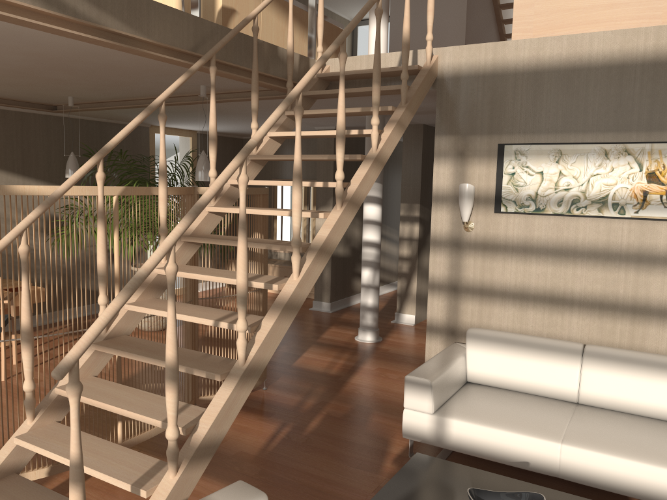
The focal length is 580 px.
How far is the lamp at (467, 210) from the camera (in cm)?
417.9
